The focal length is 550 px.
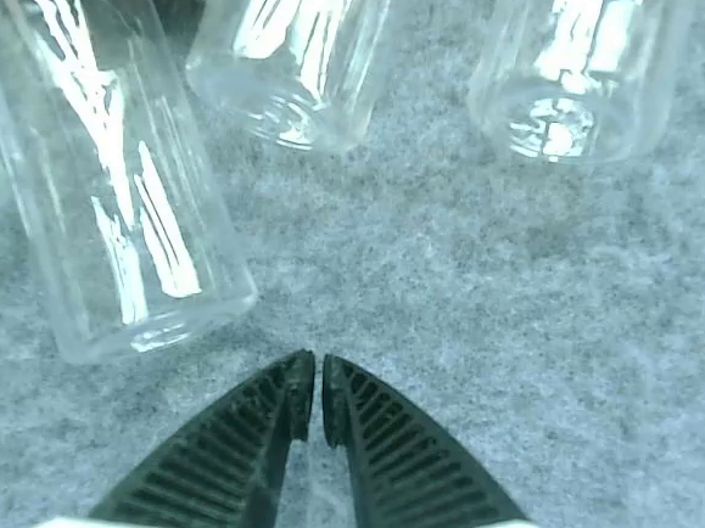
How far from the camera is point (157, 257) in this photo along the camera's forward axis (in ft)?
0.467

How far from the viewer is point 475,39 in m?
0.147

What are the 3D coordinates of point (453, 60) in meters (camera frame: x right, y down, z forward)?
(0.027, -0.054, 0.146)

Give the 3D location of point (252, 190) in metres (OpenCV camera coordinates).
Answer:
(-0.026, -0.019, 0.144)

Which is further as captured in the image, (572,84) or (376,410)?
(572,84)

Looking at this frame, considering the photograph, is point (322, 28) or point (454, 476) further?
point (322, 28)

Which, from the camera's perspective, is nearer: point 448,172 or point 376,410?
point 376,410

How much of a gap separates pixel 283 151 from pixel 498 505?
0.099 metres

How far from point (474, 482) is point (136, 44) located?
13.9 cm

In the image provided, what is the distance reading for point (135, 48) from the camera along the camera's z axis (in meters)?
0.151

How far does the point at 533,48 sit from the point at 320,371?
0.332ft

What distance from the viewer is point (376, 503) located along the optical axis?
0.085 meters

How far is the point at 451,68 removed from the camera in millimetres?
146

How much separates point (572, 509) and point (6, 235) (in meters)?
0.157

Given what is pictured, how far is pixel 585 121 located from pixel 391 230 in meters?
0.058

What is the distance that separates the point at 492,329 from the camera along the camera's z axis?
0.445 ft

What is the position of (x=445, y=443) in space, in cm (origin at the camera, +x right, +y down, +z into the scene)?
(1.6, 3.2, 9.7)

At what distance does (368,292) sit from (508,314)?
3.5cm

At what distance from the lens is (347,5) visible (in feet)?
0.482

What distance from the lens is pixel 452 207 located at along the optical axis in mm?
141

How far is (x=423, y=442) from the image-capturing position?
98 mm
